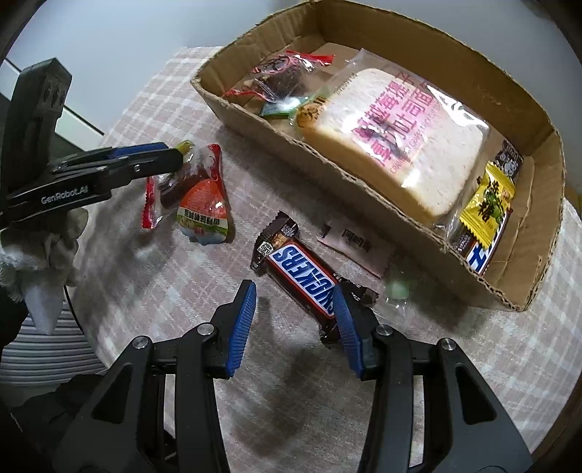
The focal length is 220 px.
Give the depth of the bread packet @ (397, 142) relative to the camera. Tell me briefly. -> Looking through the camera, the bread packet @ (397, 142) is about 10.9 centimeters away.
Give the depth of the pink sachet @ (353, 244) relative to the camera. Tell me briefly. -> Looking through the camera, the pink sachet @ (353, 244) is about 13.9 centimeters away.
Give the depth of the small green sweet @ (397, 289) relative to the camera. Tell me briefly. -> Looking through the camera, the small green sweet @ (397, 289) is about 12.0 centimeters away.
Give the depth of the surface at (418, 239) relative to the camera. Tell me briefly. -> Looking through the camera, the surface at (418, 239) is about 8.5 centimeters away.
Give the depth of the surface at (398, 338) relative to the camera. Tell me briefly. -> Looking through the camera, the surface at (398, 338) is about 6.8 centimeters away.
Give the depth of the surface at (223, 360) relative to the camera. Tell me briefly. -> Looking through the camera, the surface at (223, 360) is about 6.4 centimeters away.
